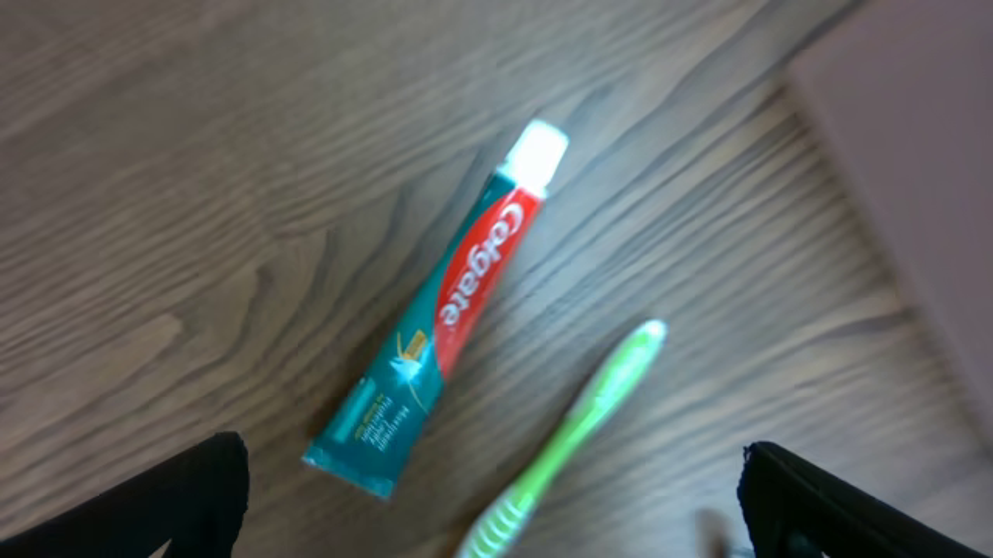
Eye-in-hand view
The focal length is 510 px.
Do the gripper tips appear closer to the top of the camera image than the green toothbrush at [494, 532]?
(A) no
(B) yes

(B) yes

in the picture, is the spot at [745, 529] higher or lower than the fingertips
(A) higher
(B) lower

(B) lower

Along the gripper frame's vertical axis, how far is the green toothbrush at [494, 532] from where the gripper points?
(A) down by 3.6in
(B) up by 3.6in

(A) down by 3.6in

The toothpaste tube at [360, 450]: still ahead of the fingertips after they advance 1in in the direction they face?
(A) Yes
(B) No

(A) Yes

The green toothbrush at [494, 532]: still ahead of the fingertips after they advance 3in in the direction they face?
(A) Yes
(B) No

(B) No

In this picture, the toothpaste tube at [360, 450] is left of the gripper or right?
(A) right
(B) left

(B) left

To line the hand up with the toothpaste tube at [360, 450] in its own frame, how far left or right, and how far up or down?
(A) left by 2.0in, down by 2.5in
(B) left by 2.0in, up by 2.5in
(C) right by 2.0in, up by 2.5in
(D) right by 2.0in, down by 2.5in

(A) left by 2.0in, down by 2.5in

